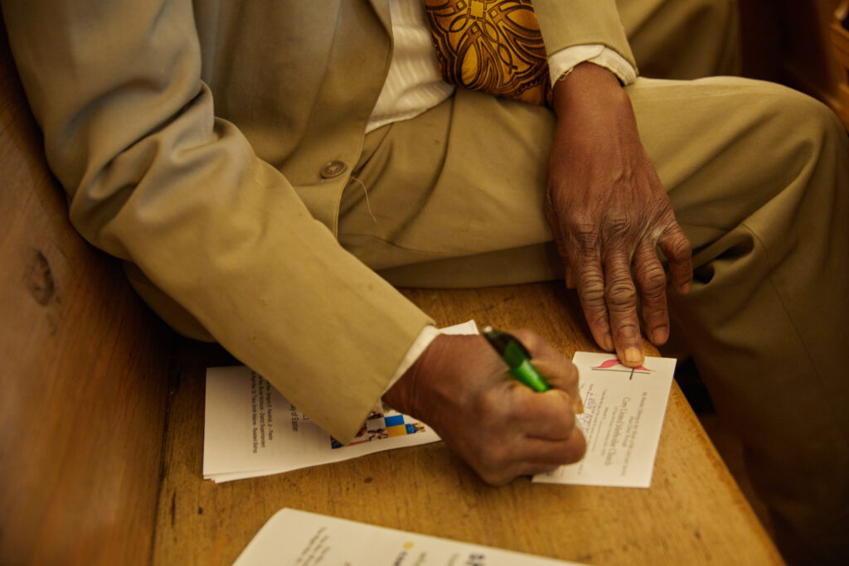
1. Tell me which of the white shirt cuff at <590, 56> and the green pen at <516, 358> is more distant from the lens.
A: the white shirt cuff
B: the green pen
A
